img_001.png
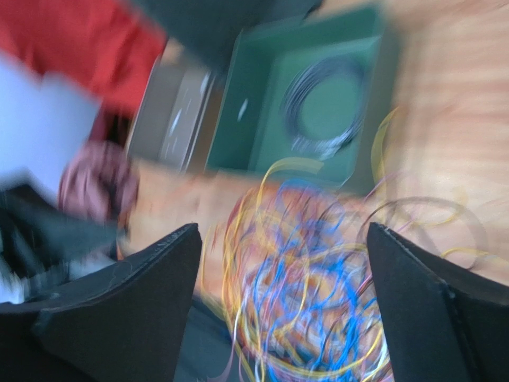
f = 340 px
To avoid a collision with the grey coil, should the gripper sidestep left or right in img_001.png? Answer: left
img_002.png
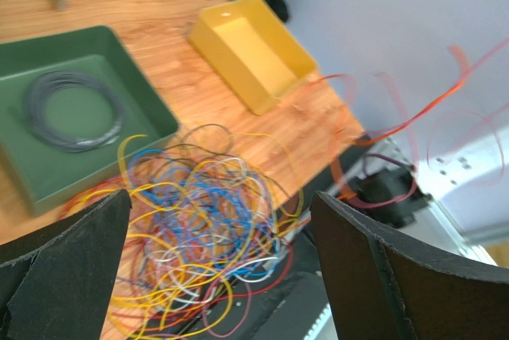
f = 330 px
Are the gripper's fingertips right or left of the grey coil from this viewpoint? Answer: right
